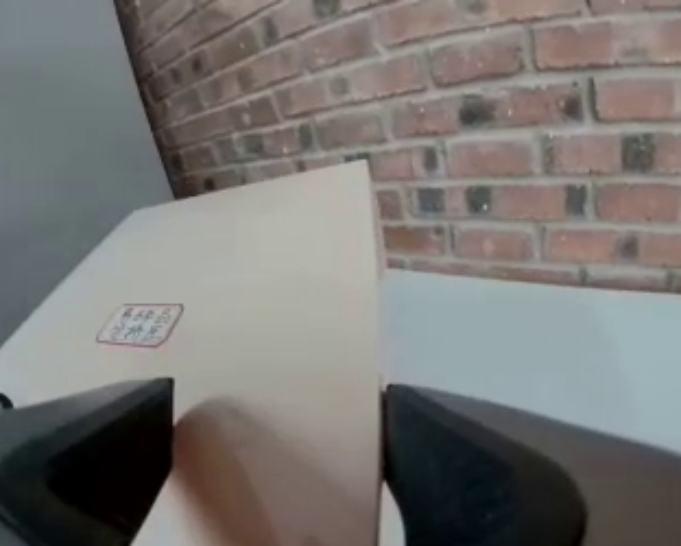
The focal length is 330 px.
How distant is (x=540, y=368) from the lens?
32.9 centimetres

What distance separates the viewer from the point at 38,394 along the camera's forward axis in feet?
0.345

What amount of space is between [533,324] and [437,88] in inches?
11.90

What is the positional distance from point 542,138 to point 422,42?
180mm

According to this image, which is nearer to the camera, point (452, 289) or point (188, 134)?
point (452, 289)

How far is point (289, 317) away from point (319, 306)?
0.012 metres

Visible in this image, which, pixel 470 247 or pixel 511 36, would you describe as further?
pixel 470 247

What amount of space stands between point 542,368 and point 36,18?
34.44 inches

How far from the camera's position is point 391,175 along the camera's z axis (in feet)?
1.497

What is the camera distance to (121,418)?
0.202 feet

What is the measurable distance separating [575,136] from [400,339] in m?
0.310

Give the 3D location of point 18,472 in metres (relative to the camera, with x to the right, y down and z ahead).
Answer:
(-0.049, 0.035, 0.034)

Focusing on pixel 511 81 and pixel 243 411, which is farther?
pixel 511 81

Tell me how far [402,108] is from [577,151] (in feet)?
0.711

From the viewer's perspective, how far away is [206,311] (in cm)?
12.2

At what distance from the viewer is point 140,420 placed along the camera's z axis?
0.229ft

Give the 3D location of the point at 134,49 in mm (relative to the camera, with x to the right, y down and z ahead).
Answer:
(-448, -498, 535)

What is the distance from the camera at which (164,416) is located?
8.2 centimetres

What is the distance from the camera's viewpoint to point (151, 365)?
0.110 metres

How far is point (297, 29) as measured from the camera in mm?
387

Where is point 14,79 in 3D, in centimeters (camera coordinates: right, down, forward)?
(-50.5, -29.5, 30.2)

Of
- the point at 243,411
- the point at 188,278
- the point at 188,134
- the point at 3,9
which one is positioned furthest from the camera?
the point at 188,134

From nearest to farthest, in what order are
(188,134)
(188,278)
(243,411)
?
(243,411), (188,278), (188,134)
